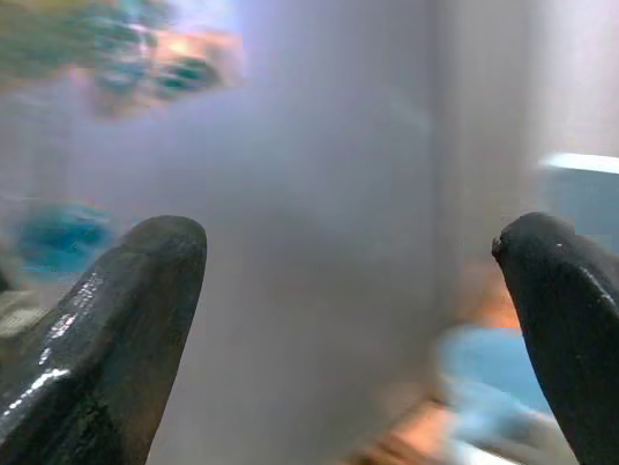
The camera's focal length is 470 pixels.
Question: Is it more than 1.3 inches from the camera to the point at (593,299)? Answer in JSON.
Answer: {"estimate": true}

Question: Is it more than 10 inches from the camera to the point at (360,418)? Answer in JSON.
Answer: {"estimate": true}

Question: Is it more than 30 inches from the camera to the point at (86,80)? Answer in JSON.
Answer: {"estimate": false}

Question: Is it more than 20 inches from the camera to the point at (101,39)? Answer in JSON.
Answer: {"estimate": false}

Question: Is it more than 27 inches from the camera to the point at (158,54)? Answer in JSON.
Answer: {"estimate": false}

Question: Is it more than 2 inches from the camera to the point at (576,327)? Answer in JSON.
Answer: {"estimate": true}

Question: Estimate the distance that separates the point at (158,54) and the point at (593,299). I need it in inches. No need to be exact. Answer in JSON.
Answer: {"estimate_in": 13}

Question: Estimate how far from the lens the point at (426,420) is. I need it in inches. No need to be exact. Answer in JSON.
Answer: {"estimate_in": 33}

